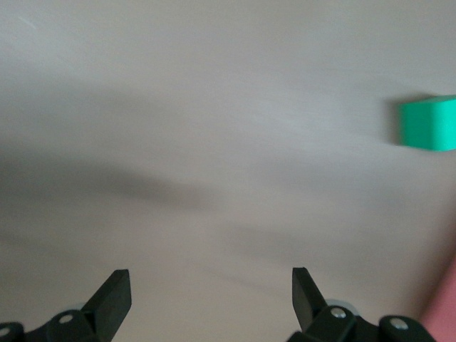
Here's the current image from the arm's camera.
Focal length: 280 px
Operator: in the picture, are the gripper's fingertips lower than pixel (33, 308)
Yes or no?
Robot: No.
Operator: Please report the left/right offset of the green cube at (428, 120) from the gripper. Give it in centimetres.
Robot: Right 20.5 centimetres.
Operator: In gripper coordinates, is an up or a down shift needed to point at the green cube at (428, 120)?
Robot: Up.
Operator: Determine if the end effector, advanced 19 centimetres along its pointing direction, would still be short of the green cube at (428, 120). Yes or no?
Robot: No.
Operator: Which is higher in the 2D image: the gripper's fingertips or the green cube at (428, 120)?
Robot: The green cube at (428, 120).
